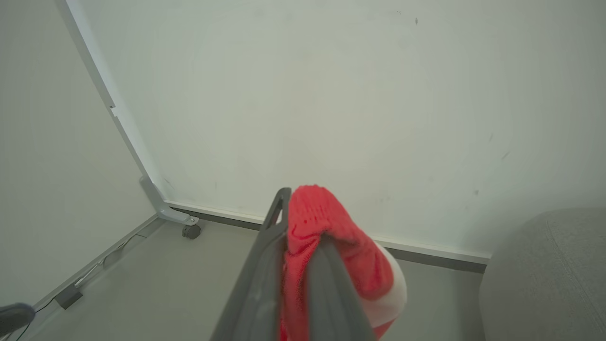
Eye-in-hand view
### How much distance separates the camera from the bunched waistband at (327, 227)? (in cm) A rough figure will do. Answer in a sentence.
The distance from the camera to the bunched waistband at (327, 227) is 8 cm.

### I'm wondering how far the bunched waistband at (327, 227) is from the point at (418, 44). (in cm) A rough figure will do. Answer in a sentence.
A straight line from the point at (418, 44) to the bunched waistband at (327, 227) would be 45 cm long.

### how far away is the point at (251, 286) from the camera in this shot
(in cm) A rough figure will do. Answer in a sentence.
The distance from the camera to the point at (251, 286) is 6 cm.

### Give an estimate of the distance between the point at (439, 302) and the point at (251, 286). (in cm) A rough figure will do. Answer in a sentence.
The distance from the point at (439, 302) to the point at (251, 286) is 64 cm.

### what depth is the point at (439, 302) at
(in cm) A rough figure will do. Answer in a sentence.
From the viewpoint of this photo, the point at (439, 302) is 54 cm away.

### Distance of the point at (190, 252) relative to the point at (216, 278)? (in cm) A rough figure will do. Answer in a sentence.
Measured point to point, the point at (216, 278) and the point at (190, 252) are 18 cm apart.

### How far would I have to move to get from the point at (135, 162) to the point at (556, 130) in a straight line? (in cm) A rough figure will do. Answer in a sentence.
The direct distance between the point at (135, 162) and the point at (556, 130) works out to 113 cm.

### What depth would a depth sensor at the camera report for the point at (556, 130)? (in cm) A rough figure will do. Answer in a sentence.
The estimated depth of the point at (556, 130) from the camera is 37 cm.

